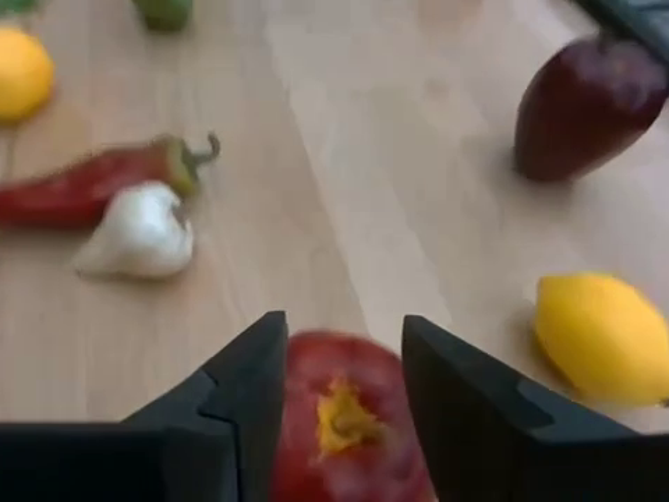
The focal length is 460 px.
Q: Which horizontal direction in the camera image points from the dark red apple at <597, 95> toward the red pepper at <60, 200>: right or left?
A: Left
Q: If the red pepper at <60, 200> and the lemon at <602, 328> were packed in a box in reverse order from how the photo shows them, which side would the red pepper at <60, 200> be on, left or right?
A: Right
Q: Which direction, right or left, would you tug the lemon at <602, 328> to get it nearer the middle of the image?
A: Left
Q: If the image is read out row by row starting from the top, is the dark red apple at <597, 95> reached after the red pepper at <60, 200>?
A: No
